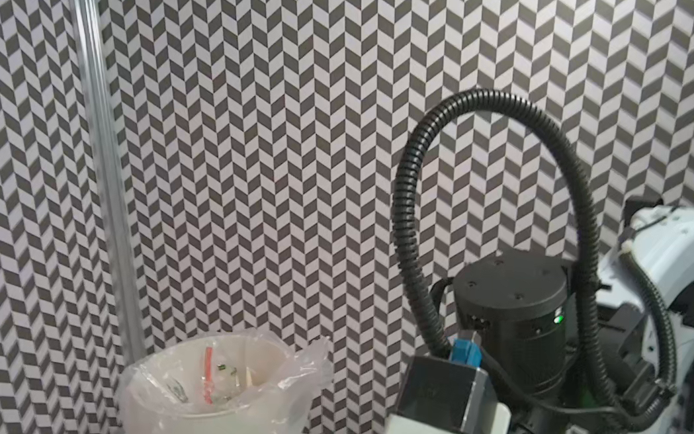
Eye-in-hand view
How far is the point at (159, 200) from me, looking through this camera?
a) 0.471m b) 1.971m c) 1.223m d) 0.759m
d
What's the range from the camera to the point at (6, 140)?
a) 0.840m b) 0.372m c) 0.559m d) 1.262m
c
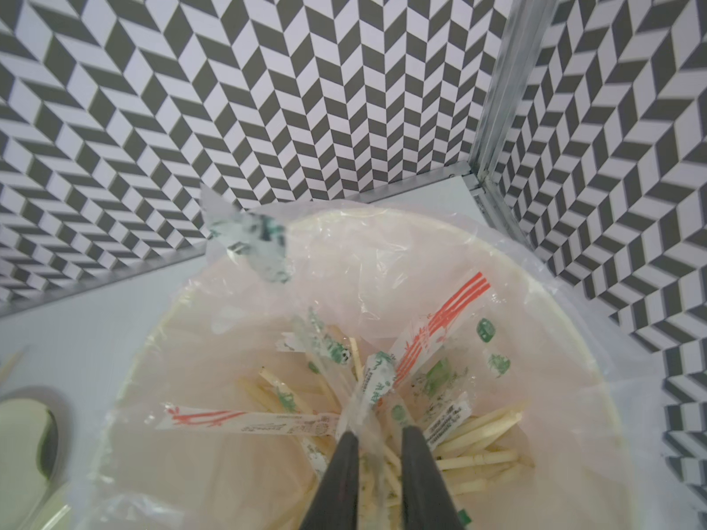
How far is the point at (373, 191) from me, looking through this camera?
a) 0.118m b) 0.183m c) 0.284m d) 0.440m
d
What's the range from the camera to the point at (21, 107)?
a) 0.177m b) 0.253m
b
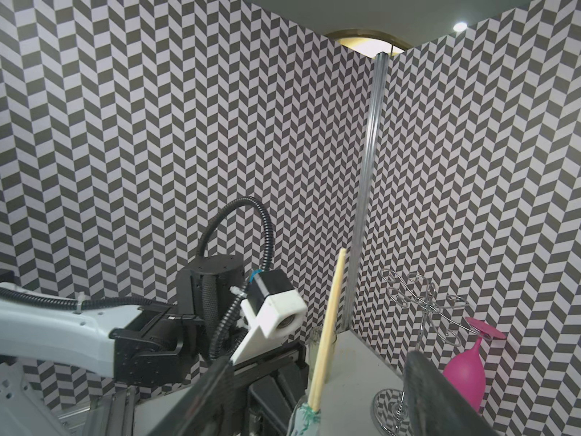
How far is the point at (35, 126) from me, looking through this camera?
a) 0.479m b) 0.721m
a
What's the range from the camera to the point at (555, 359)?
a) 0.770m b) 0.418m
b
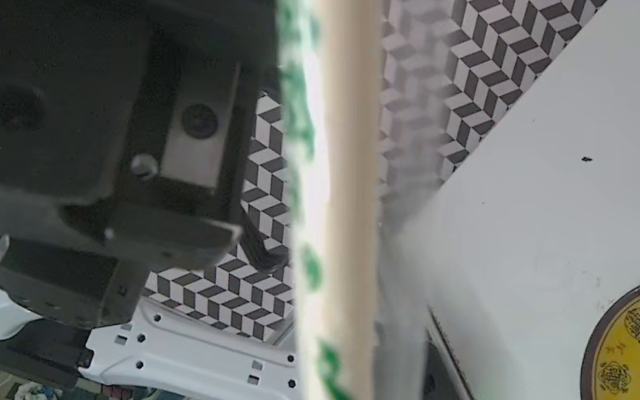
How far is the point at (230, 227) from me, looking through this camera?
a) 0.057m b) 0.095m
b
What's the range from the camera to the point at (192, 351)?
a) 0.203m b) 0.410m
b
